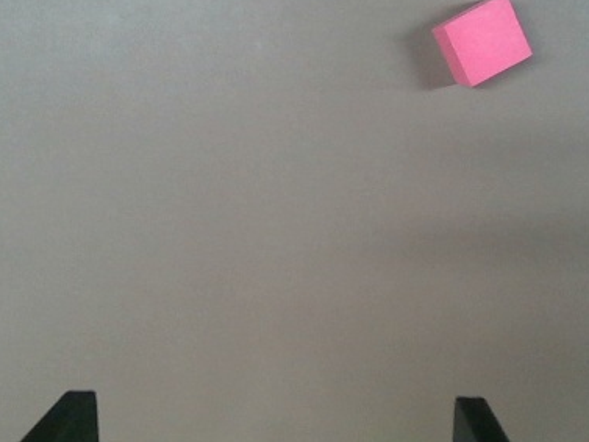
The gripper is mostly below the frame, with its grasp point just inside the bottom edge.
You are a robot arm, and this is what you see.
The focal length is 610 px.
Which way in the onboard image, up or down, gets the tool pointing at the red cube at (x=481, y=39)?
Up.
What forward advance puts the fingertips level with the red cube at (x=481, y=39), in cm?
38.0 centimeters.
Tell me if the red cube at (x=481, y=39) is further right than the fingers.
Yes.
